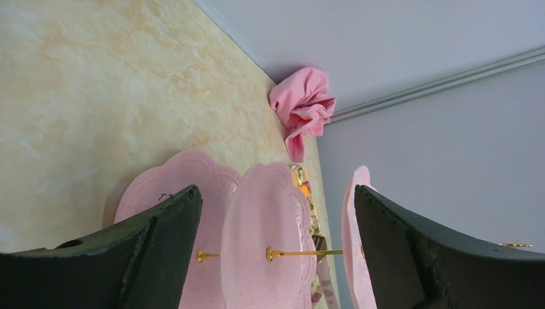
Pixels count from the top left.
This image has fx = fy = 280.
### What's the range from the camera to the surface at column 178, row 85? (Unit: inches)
15.4 inches.

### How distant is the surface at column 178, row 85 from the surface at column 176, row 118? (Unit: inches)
2.1 inches.

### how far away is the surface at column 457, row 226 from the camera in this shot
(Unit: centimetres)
73.1 centimetres.

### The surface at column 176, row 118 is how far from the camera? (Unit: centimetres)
37.3 centimetres.

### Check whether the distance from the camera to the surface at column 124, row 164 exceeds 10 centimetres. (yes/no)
Yes.

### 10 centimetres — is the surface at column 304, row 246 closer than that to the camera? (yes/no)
No.

